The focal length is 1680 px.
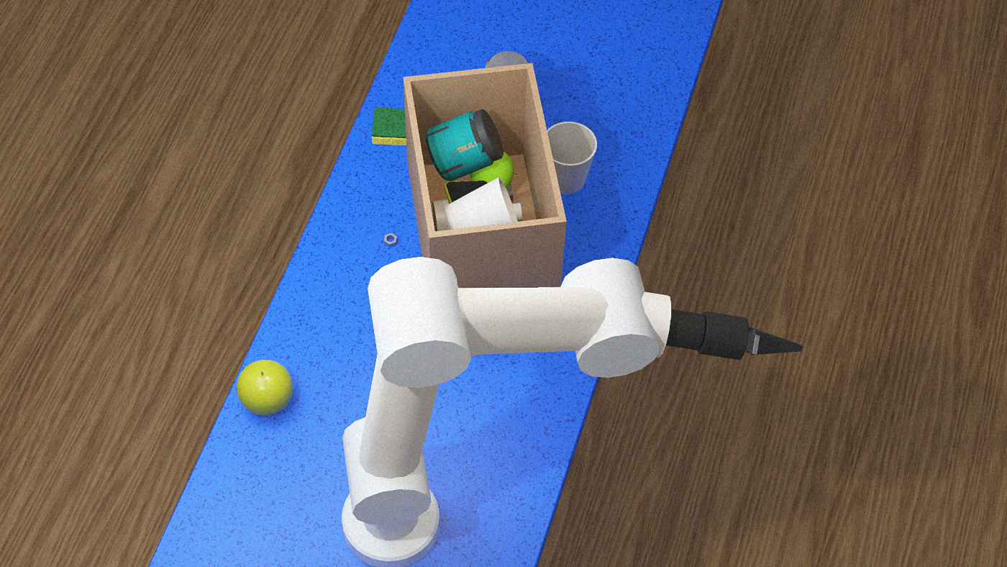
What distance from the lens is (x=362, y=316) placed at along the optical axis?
259.5 centimetres

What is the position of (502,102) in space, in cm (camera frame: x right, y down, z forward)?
(-0.2, -28.4, 264.4)

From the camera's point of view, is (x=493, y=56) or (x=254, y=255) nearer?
(x=493, y=56)

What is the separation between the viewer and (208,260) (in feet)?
11.432

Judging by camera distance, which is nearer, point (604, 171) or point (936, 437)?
point (604, 171)

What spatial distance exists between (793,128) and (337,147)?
3.275 feet

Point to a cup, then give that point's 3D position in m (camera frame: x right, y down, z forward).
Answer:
(572, 154), at (0.112, -0.210, 2.737)

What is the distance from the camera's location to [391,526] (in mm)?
2316

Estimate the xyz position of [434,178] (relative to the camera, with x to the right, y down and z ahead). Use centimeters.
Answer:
(-11.3, -17.1, 273.6)

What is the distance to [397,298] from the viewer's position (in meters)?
1.920

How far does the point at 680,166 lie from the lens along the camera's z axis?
11.939 ft

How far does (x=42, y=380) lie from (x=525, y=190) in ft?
3.841

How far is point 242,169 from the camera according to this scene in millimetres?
3613

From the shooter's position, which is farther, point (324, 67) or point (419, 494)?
point (324, 67)

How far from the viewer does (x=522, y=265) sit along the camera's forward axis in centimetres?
251.1

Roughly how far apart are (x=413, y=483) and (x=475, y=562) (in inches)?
9.23

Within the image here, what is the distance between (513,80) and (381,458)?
0.721m

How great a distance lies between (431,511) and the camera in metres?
2.381
